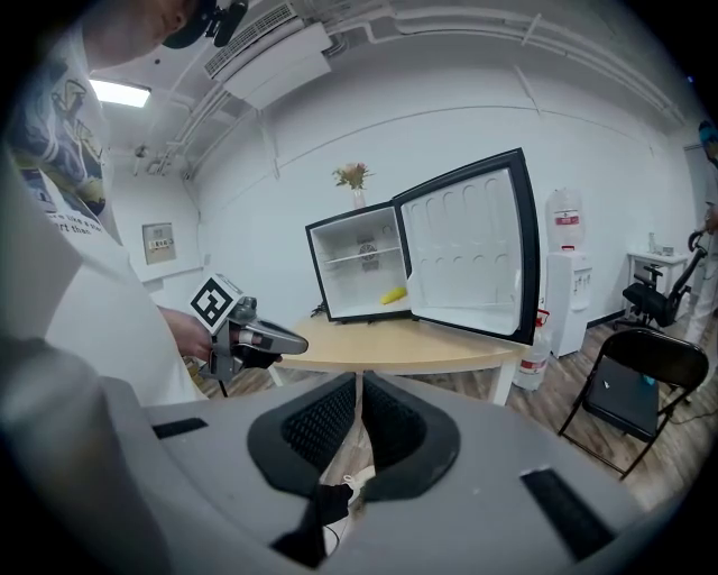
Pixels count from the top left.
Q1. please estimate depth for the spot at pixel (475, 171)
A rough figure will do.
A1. 30 cm.

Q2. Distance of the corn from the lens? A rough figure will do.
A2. 78 cm.

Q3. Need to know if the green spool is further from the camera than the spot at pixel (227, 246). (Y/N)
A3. Not in the image.

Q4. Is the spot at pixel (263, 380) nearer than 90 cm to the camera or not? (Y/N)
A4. N.

